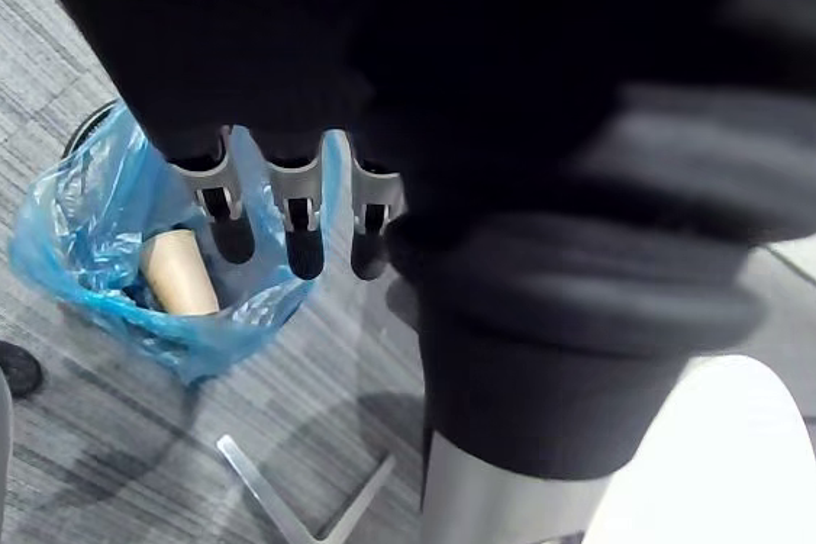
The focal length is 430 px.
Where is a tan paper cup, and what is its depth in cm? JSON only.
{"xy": [181, 270], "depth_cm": 51.1}
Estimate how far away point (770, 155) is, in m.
0.047
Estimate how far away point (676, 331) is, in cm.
5.6
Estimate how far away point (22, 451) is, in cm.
49.3
